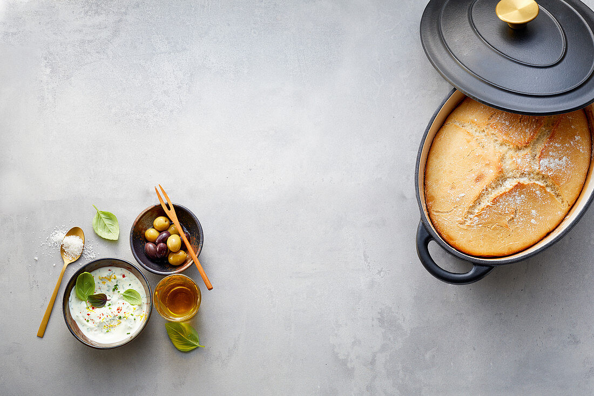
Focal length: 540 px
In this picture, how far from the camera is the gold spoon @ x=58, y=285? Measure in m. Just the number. 0.676
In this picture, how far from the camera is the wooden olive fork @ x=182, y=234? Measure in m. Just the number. 0.646
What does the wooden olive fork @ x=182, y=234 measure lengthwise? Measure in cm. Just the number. 14.0
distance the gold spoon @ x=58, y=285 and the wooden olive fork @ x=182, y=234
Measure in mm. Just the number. 177
